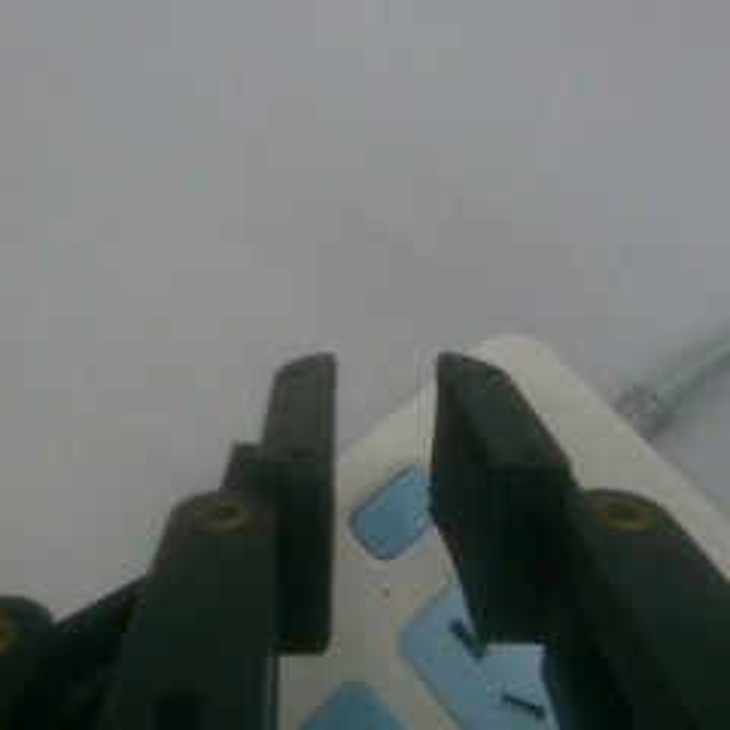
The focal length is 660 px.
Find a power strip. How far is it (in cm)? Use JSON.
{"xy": [403, 676], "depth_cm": 12.0}
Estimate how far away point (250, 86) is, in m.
0.211
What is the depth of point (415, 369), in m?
0.178
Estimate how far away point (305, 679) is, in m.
0.119
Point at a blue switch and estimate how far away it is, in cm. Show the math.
Location: (393, 518)
Opposite edges: (376, 493), (419, 536)
Size in the image = √((419 − 376)² + (536 − 493)²) = 61 px
True size ≈ 1.2 cm
Distance from the camera = focal length × true size / size in the image = 660 × 1.2 / 61 = 13.0 cm
